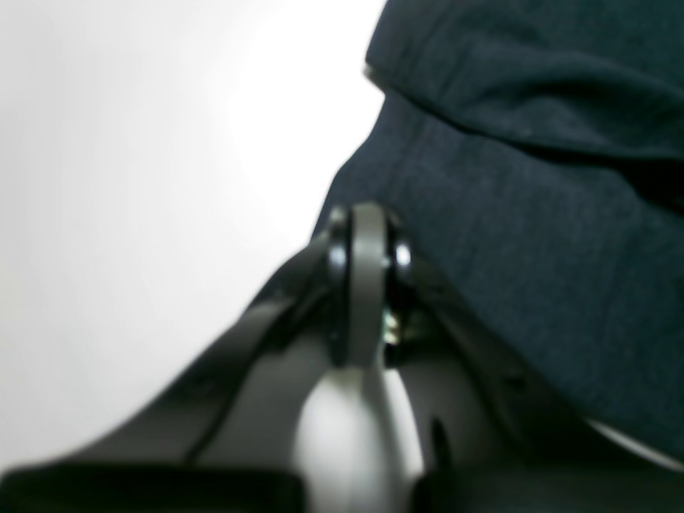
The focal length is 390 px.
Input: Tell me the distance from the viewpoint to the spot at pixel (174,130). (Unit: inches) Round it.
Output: It's roughly 6 in from the lens.
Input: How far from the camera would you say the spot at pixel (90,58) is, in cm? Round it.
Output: About 17 cm from the camera.
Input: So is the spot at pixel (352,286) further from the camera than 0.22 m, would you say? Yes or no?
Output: No
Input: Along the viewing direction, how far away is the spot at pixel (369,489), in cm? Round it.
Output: Estimated at 13 cm.
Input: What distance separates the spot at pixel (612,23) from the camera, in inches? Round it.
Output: Close to 5 in.
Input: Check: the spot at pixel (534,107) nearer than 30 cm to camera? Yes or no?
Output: Yes
